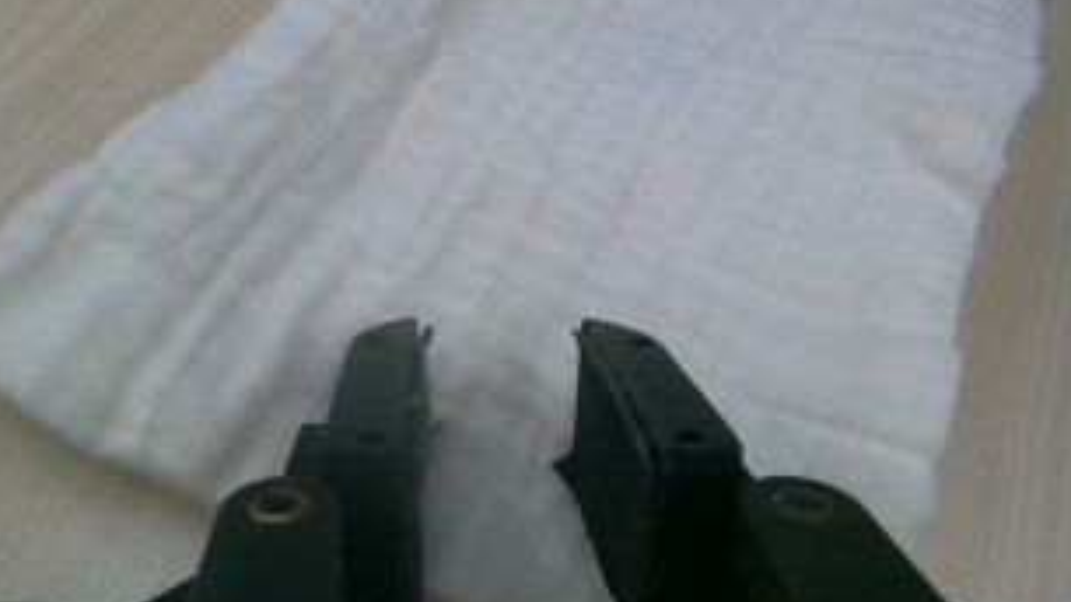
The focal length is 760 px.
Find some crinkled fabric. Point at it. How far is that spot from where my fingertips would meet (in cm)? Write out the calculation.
Where the fingertips would meet: pixel (492, 386), depth: about 11.4 cm
Crinkled fabric: pixel (666, 162), depth: about 15.1 cm
Ahead = object depth - fingertip depth = 15.1 - 11.4 = 3.7 cm
Right of the fingertips: about 3.8 cm
Down from the fingertips: about -4.2 cm
Total distance = sqrt(ahead^2 + right^2 + down^2) = sqrt(3.7^2 + 3.8^2 + (-4.2)^2) = 6.8 cm
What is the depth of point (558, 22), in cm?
16.4
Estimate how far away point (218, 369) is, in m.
0.116
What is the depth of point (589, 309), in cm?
13.2
